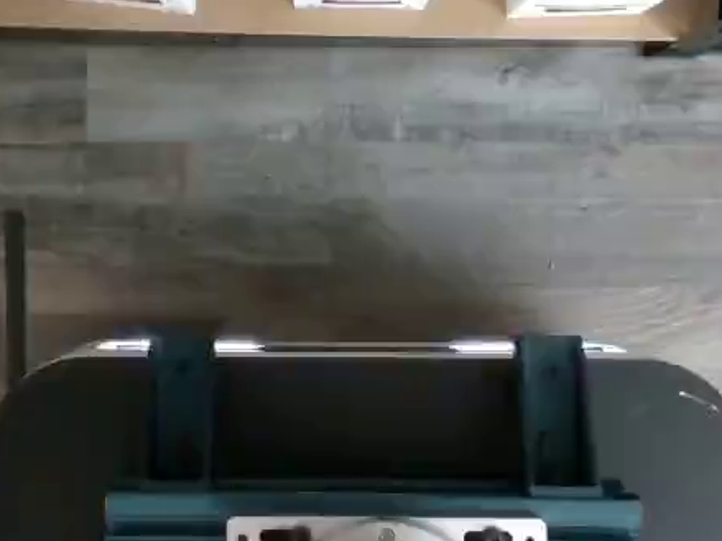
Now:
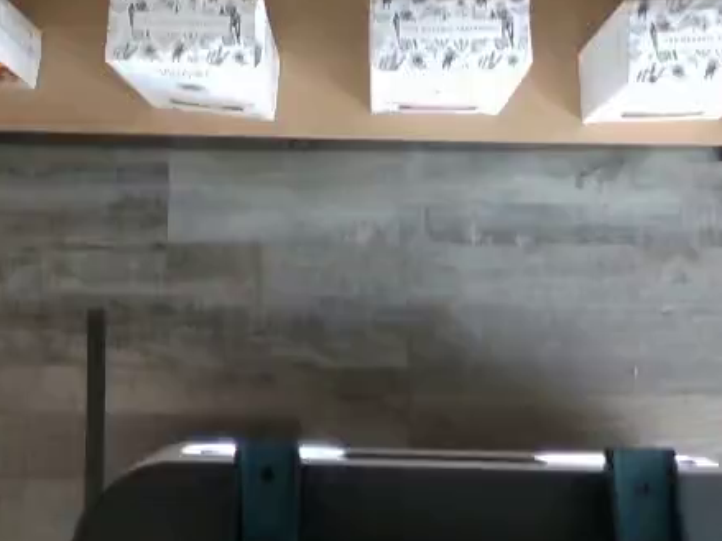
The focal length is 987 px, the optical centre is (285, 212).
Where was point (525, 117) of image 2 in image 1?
[449, 12]
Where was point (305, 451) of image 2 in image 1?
[221, 345]
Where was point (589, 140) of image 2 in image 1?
[513, 36]
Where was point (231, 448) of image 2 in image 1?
[145, 343]
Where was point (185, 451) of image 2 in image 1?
[99, 347]
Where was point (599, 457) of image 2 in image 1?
[508, 345]
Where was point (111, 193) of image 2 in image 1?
[26, 90]
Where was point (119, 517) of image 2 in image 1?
[33, 413]
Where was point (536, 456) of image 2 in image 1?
[449, 345]
